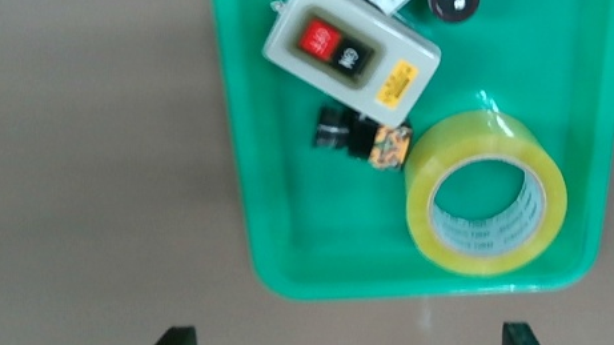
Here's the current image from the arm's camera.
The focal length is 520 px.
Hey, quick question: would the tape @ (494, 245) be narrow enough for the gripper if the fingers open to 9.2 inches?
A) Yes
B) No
A) Yes
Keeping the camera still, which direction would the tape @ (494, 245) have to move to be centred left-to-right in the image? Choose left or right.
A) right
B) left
B) left
